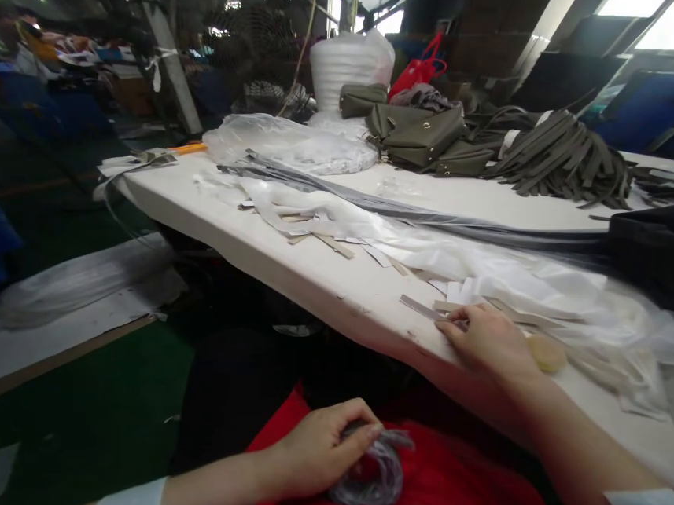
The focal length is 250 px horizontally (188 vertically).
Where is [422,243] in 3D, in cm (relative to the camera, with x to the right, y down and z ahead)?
(18.1, -2.5, 53.0)

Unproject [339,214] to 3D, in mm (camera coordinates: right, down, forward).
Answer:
(5, -114, 560)

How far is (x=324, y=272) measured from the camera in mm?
460

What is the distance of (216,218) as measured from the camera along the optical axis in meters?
0.580

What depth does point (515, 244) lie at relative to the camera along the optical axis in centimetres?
55.8

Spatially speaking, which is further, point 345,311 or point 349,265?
point 349,265

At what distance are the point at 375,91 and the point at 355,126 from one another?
0.813 ft

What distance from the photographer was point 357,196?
2.176 ft

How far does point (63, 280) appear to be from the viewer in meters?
1.056

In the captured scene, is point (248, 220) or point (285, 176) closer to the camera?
point (248, 220)

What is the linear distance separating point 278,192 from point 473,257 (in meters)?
0.487

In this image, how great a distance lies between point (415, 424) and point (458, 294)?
0.295m

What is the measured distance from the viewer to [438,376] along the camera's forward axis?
39.7cm

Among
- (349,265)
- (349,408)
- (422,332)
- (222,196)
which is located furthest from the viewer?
(222,196)

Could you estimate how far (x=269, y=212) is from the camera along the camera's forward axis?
1.913ft

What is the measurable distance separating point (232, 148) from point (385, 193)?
0.536 m

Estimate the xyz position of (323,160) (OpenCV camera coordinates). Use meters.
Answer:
(-0.046, -0.395, 0.805)

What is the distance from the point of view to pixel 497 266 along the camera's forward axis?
0.492 meters

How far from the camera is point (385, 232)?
1.764 feet

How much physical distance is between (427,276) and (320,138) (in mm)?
675

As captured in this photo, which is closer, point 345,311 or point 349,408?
point 349,408

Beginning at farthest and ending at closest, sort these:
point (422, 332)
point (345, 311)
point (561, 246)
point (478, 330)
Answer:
point (561, 246) → point (345, 311) → point (422, 332) → point (478, 330)

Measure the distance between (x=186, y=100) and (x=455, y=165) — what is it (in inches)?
38.20
